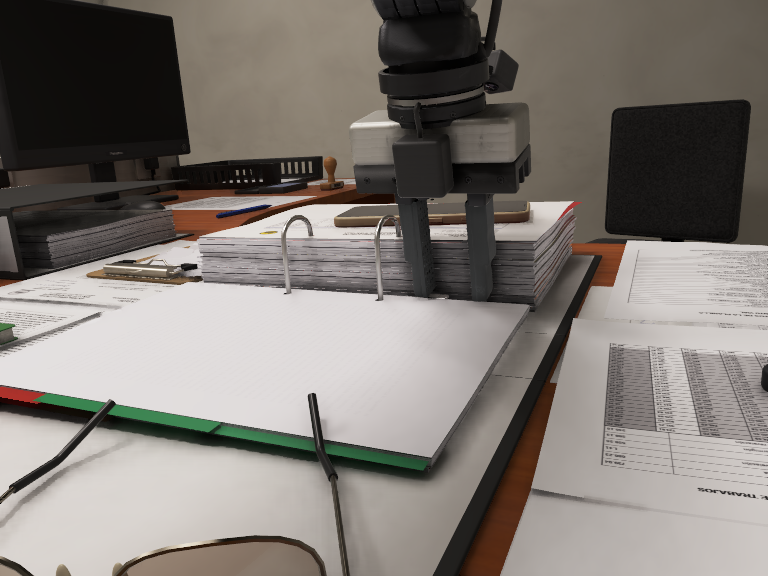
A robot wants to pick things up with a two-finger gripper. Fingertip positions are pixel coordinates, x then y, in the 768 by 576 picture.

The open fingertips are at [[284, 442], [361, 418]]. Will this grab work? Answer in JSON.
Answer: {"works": false, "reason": "slips"}

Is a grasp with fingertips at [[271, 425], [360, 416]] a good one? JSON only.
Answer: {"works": true}

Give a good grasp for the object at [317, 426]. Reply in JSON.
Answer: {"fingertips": [[285, 428], [345, 419]]}

